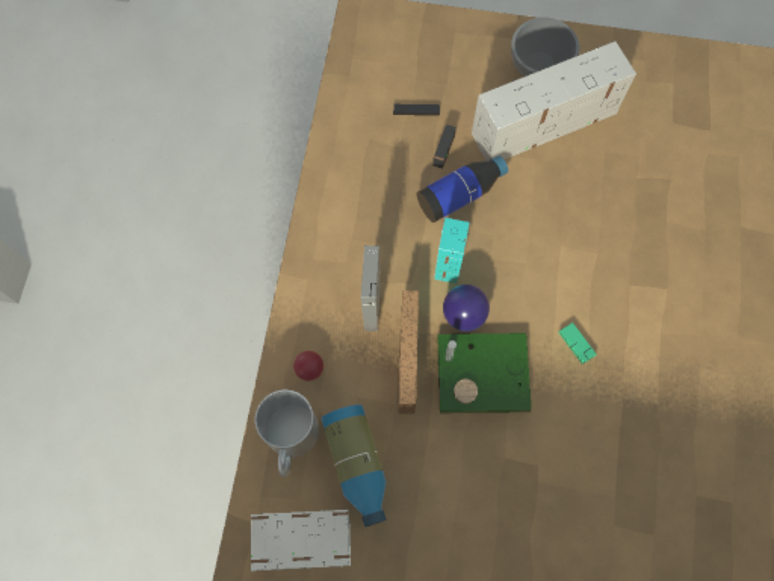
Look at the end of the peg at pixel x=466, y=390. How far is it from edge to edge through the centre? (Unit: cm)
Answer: 3.3
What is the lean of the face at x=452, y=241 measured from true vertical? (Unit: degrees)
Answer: 90
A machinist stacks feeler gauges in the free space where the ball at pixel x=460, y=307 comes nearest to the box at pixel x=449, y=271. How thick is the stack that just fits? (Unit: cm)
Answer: 1.6
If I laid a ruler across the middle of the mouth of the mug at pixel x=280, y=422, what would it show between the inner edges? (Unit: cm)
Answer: 7.1
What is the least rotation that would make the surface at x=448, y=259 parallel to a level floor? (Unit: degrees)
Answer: 90
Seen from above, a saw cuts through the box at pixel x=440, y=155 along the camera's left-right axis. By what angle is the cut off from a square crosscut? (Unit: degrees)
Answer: 21
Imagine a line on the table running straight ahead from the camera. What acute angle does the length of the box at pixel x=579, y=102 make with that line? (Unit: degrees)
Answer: 67
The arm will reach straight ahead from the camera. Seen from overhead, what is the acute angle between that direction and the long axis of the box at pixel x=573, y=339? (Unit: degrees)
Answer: 32
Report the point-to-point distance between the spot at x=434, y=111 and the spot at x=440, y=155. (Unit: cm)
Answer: 9.2
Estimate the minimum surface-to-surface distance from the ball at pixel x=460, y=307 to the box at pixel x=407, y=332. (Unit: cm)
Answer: 3.6
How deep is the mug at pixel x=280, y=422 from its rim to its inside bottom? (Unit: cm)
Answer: 8.9
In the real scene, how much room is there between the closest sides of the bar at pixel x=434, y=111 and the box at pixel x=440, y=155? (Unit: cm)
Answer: 3.3
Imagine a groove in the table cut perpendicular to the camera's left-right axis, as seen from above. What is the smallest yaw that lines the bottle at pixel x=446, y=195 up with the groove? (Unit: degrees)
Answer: 60
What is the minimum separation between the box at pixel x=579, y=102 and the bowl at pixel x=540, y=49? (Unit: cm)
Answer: 1.6
